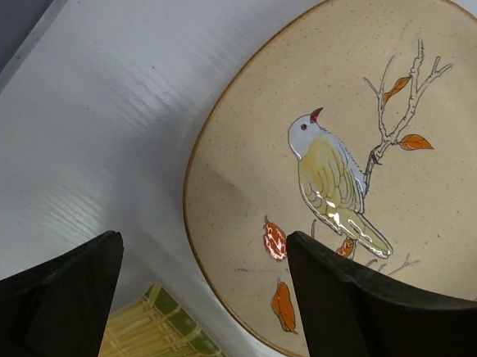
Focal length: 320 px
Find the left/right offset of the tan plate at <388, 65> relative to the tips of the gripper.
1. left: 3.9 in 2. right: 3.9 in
2
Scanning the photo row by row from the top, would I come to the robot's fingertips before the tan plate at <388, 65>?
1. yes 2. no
2
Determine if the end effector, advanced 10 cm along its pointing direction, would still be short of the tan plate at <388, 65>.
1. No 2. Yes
1
